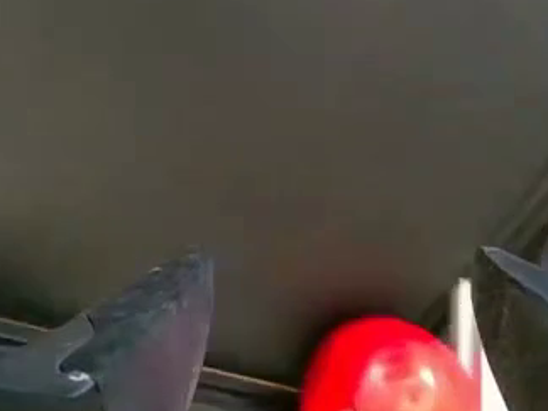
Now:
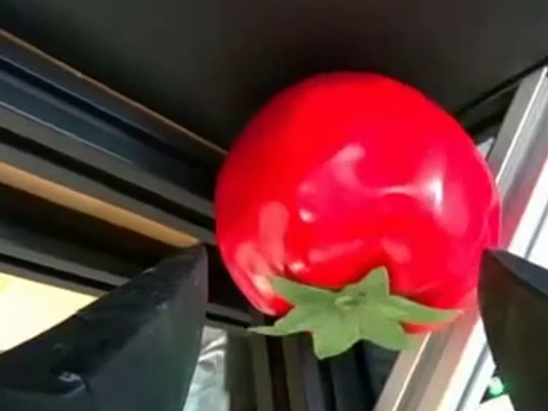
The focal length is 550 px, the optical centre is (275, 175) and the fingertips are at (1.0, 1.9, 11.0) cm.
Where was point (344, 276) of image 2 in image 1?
out of view
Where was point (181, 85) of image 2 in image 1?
[255, 354]
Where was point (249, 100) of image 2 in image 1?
[299, 352]
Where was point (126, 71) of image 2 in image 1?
[220, 357]
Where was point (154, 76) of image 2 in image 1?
[241, 357]
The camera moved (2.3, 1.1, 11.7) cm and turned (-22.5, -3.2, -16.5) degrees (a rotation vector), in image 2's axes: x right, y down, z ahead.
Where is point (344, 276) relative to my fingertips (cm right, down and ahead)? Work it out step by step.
Same point in image 1: out of view, so can't triangulate
Depth ≈ 11.3 cm
Right of the camera = (x - centre x) · depth / focal length = (344 - 275) · 11.3 / 550 = 1.4 cm
Down from the camera = (y - centre y) · depth / focal length = (276 - 175) · 11.3 / 550 = 2.1 cm
From the fingertips = (right, down, depth) - fingertips = (1.4, 2.1, 11.3) - (1.0, 1.9, 11.0) = (0.4, 0.2, 0.3) cm
Between the fingers? yes
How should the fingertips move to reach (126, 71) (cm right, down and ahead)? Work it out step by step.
Same point in image 1: (220, 357)
Lens distortion: small
Without the rotation = (220, 357) rotated by (22.5, 3.2, 16.5) degrees = (236, 120)
Disparity in x = 236 - 126 = 110 px
Pixels from centre = 236 - 275 = -39 px
Depth = (focal length · move right - pixels from centre · move ahead) / disparity = (550 · 2.3 - (-39) · 11.7) / 110 = (1265 - (-456.3)) / 110 = 1721.3 / 110 = 15.6 cm
Right of the camera = (x - centre x) · depth / focal length = (126 - 275) · 15.6 / 550 = -4.2 cm
Down from the camera = (y - centre y) · depth / focal length = (71 - 175) · 15.6 / 550 = -2.9 cm
From the fingertips = (right, down, depth) - fingertips = (-4.2, -2.9, 15.6) - (1.0, 1.9, 11.0) = (-5.2, -4.8, 4.6) cm
Between the fingers? no
